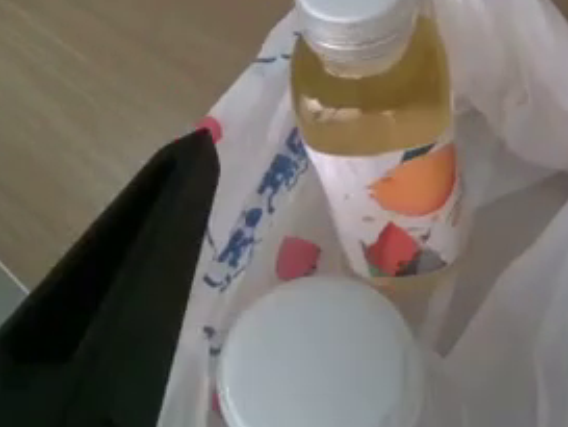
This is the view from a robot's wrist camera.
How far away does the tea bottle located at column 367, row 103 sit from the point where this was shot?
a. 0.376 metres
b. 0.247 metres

b

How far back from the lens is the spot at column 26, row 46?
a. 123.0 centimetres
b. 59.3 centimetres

b

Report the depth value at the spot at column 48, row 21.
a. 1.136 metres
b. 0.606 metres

b

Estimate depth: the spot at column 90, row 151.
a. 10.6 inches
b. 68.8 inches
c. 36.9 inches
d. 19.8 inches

d

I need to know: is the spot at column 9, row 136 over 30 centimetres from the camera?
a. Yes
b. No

a

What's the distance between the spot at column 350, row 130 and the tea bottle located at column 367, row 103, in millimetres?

14 millimetres

